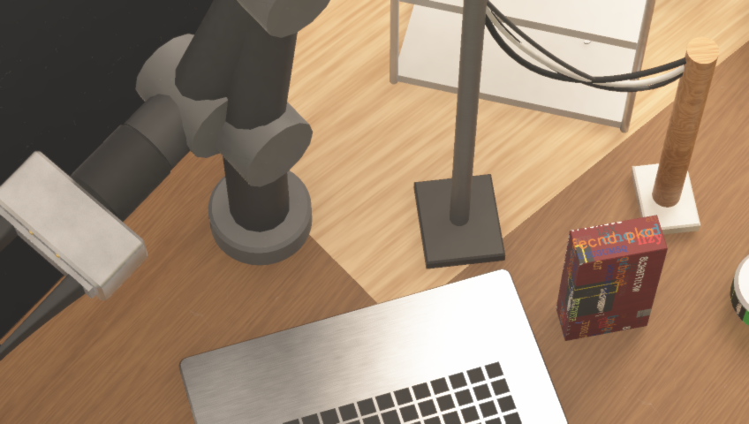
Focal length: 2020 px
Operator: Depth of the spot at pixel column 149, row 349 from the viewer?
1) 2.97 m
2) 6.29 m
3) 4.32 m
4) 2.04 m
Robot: 4
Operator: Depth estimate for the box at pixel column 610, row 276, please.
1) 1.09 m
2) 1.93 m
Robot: 2
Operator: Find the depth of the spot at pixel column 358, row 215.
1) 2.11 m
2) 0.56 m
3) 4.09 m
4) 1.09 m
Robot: 1
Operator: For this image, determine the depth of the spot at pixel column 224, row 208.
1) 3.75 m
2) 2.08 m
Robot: 2
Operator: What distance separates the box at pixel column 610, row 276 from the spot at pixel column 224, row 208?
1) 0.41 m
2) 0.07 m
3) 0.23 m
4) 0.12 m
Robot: 1
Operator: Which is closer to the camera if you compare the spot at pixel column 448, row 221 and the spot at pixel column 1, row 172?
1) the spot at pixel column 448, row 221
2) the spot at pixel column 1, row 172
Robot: 1
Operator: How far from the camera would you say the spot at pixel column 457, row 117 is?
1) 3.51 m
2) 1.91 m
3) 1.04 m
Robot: 2
